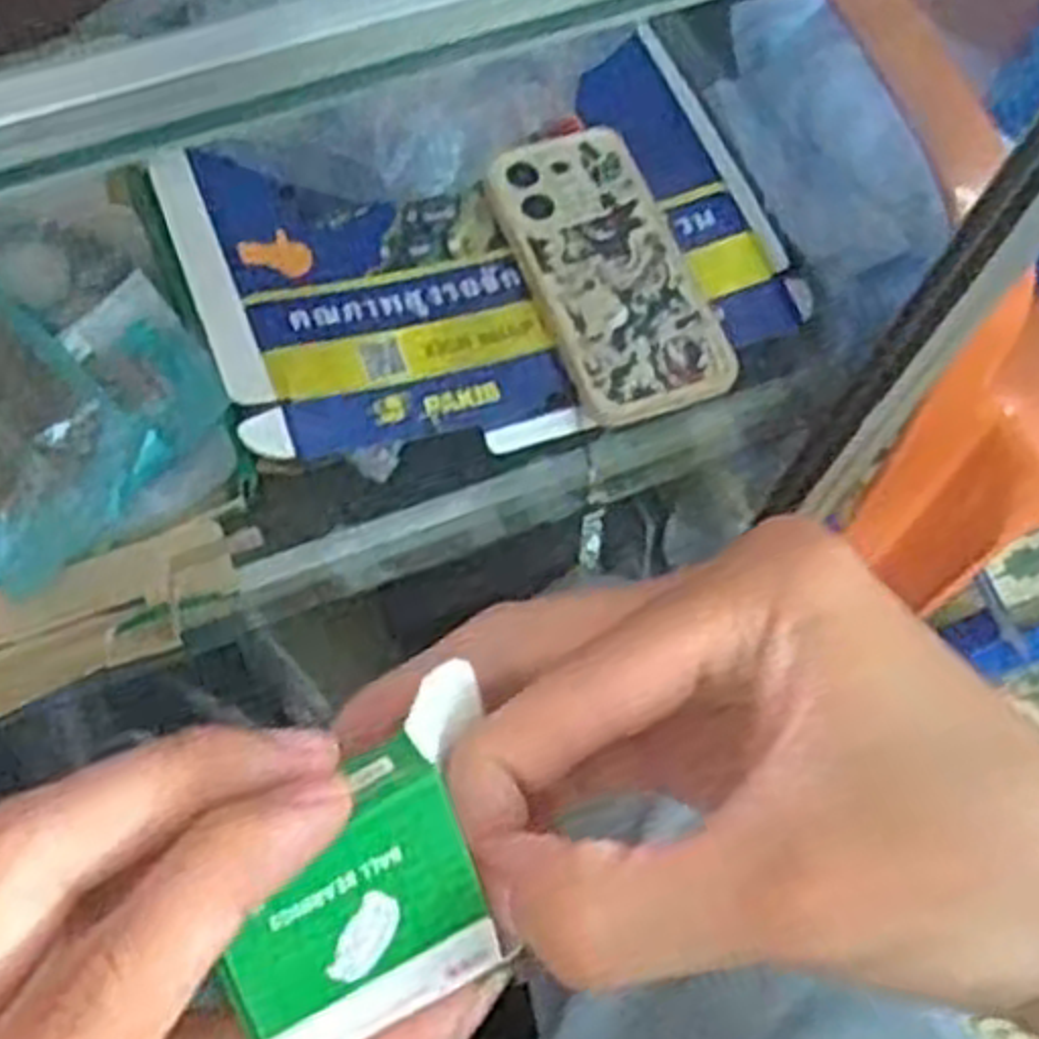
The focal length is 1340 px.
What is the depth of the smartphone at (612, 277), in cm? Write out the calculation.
Edges: (545, 137), (672, 413)
True size across the view ~ 15.4 cm
Size in the image = sqrt((672 - 545)**2 + (413 - 137)**2) = 304 px
Depth = focal length * true size / size in the image = 1340 * 15.4 / 304 = 67.9 cm
